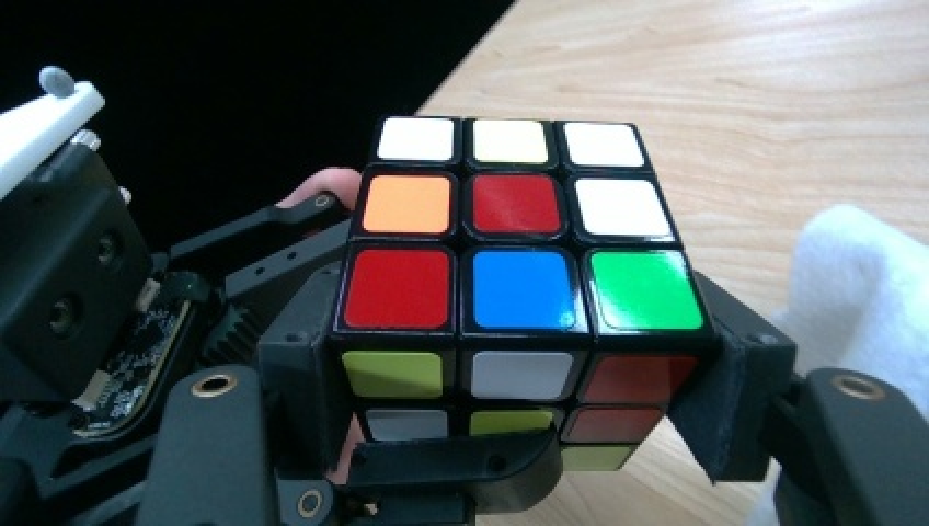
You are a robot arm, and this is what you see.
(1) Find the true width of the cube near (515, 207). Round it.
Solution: 2 in.
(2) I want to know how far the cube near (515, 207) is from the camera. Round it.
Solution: 3 in.
